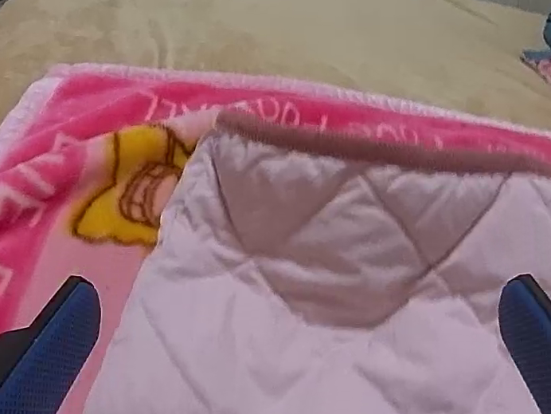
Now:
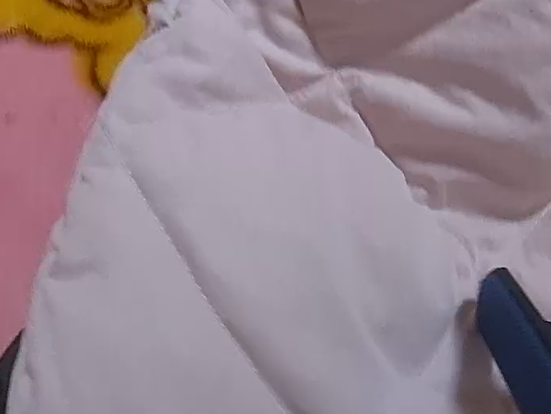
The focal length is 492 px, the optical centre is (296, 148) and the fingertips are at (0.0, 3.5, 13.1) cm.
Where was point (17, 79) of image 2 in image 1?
[110, 266]
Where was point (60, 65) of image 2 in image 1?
[135, 256]
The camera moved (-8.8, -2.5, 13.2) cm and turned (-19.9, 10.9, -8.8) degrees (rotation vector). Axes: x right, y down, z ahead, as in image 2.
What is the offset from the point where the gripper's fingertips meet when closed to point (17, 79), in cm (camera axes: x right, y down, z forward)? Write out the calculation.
Same point in image 1: (110, 266)
Lens distortion: too large to triangulate
Depth: about 19.9 cm
Right of the camera: about -12.8 cm
Down from the camera: about -3.2 cm
Offset = (right, down, depth) - fingertips = (-12.8, -3.2, 19.9) - (0.0, 3.5, 13.1) = (-12.8, -6.7, 6.8) cm
Would closing now pinch that exact spot? no
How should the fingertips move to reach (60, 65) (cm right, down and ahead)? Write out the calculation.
Same point in image 1: (135, 256)
Lens distortion: too large to triangulate
Depth: about 21.4 cm
Right of the camera: about -11.3 cm
Down from the camera: about -3.9 cm
Offset = (right, down, depth) - fingertips = (-11.3, -3.9, 21.4) - (0.0, 3.5, 13.1) = (-11.3, -7.4, 8.3) cm
Would closing now pinch that exact spot? no
